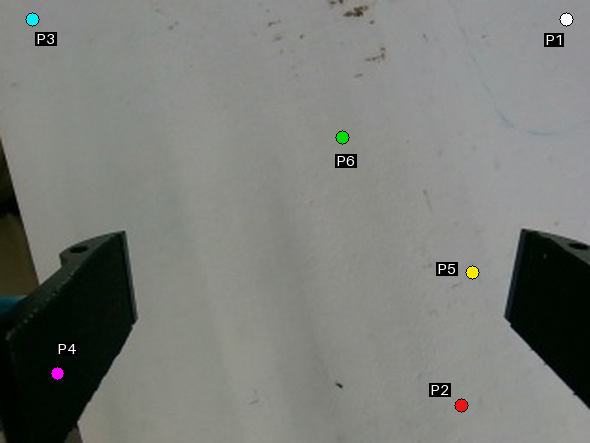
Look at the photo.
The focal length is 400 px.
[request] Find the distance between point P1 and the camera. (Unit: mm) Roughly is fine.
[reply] 272
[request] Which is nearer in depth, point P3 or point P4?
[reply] point P4
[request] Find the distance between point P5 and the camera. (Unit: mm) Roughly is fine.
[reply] 248
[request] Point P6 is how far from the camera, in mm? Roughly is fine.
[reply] 252
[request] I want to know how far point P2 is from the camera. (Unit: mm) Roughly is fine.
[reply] 238
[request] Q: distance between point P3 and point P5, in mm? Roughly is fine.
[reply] 320
